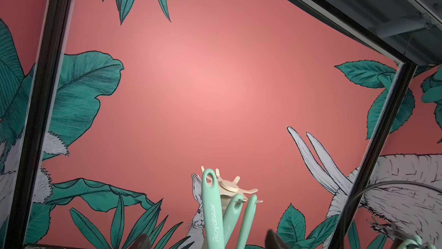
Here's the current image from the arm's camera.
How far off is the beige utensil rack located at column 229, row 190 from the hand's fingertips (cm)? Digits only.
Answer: 15.9
